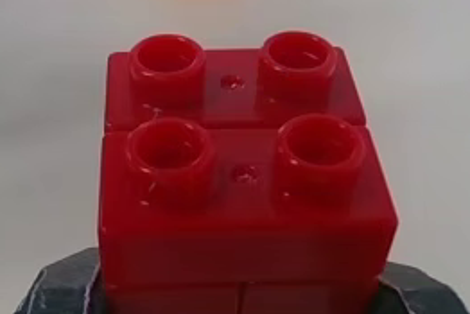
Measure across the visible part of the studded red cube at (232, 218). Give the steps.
Physical span ≈ 3.1 cm
Edges: (98, 222), (394, 214)
Apparent span = √((394 − 98)² + (222 − 214)²) = 296 px
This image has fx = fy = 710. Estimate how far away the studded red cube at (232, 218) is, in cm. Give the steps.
Depth = focal length × physical span ÷ apparent span = 710 × 3.1 ÷ 296 = 7.4 cm
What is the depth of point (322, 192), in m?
0.074
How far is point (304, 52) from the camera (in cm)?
9.1
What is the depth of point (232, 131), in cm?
8.4
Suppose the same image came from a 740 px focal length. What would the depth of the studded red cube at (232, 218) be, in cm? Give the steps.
Depth = focal length × physical span ÷ apparent span = 740 × 3.1 ÷ 296 = 7.8 cm
